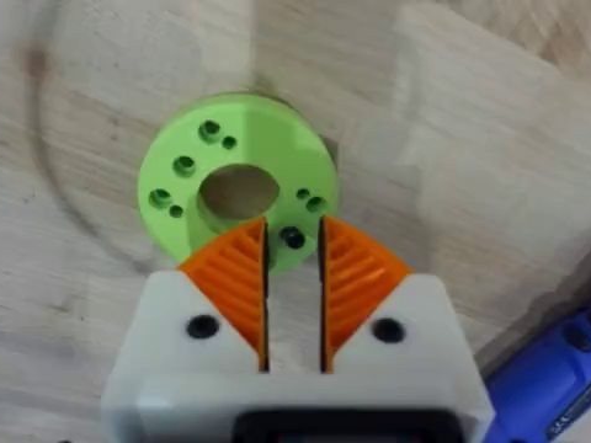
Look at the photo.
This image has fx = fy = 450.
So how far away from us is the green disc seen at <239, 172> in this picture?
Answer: About 8.3 in
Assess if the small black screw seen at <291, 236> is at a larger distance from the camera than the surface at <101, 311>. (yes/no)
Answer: No
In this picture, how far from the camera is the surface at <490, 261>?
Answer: About 10.0 in
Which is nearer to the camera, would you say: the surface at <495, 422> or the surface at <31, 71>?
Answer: The surface at <31, 71>
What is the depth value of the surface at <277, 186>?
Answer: About 8.5 in
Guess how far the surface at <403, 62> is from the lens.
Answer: About 7.7 in
